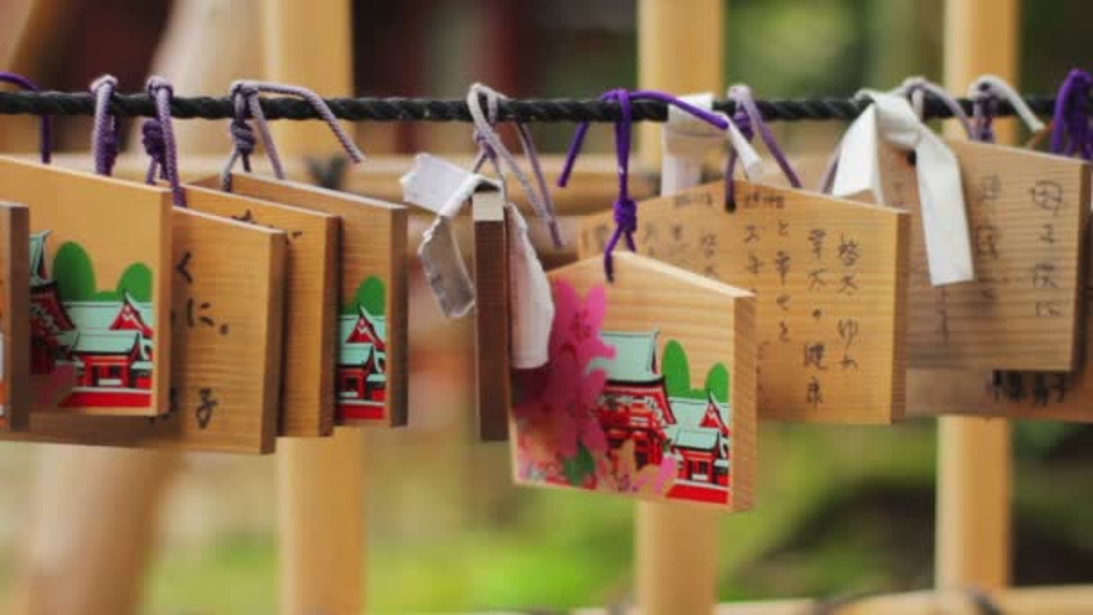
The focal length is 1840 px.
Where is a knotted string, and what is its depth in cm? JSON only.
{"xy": [622, 160], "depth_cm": 65.1}
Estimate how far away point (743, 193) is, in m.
0.654
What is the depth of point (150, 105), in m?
0.620
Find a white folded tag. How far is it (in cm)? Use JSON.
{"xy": [930, 180], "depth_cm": 66.1}
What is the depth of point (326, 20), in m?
0.811
